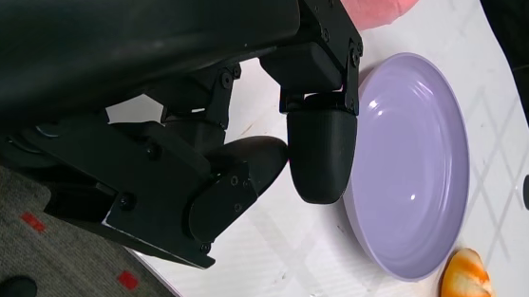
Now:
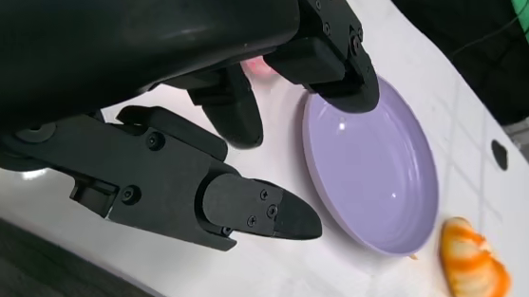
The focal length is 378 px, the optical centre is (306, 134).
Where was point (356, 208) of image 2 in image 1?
[375, 214]
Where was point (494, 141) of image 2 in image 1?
[528, 176]
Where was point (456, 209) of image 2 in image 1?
[470, 239]
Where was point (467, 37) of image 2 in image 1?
out of view
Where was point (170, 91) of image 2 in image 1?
hidden
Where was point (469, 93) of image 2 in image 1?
[521, 119]
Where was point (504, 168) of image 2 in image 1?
out of view
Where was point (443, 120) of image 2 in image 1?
[487, 141]
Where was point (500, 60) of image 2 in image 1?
out of view
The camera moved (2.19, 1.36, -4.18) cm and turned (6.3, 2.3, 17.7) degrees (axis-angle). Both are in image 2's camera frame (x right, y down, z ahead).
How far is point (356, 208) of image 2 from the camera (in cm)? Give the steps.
In image 1: (375, 214)
Lens distortion: small
With the camera's turn undone = (375, 214) rotated by (-6.3, -2.3, -17.7) degrees = (389, 234)
Shift in x = 389 - 356 = 33 px
Pixels from centre = 389 - 306 = 83 px
Depth = (focal length * move right - pixels from centre * move ahead) / shift = (378 * 2.19 - 83 * (-4.18)) / 33 = (827.82 - (-346.94)) / 33 = 1174.76 / 33 = 35.6 cm
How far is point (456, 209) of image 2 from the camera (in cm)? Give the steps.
In image 1: (470, 239)
Lens distortion: small
With the camera's turn undone = (470, 239) rotated by (-6.3, -2.3, -17.7) degrees = (488, 228)
Shift in x = 488 - 456 = 32 px
Pixels from centre = 488 - 306 = 182 px
Depth = (focal length * move right - pixels from centre * move ahead) / shift = (378 * 2.19 - 182 * (-4.18)) / 32 = (827.82 - (-760.76)) / 32 = 1588.58 / 32 = 49.6 cm
